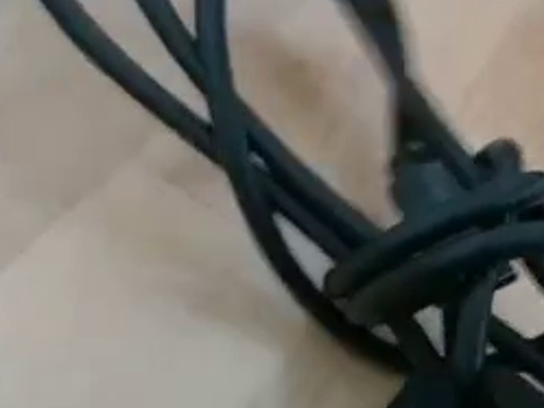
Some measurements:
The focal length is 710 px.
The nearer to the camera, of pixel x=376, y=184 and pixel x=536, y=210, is pixel x=536, y=210.
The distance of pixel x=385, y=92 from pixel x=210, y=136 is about 5.5 cm.
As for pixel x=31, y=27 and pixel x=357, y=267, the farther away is pixel x=31, y=27.
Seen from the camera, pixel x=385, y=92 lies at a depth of 16.1 cm.
